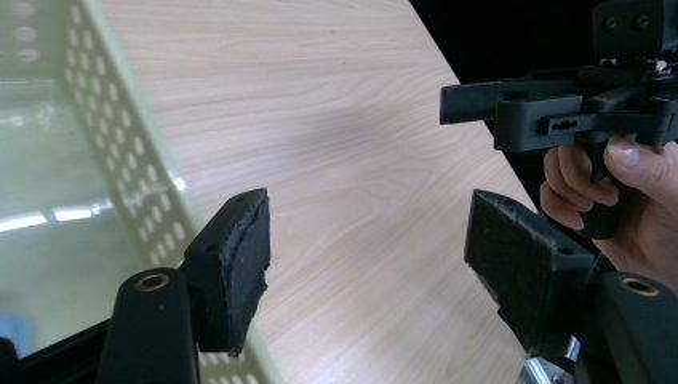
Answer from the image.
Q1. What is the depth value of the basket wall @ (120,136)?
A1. around 17.5cm

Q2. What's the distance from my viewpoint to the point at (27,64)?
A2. around 19.8cm

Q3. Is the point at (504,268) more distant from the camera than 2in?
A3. yes

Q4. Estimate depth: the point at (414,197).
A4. around 38.5cm

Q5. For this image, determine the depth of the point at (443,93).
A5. around 21.7cm

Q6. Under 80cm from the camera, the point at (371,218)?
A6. yes

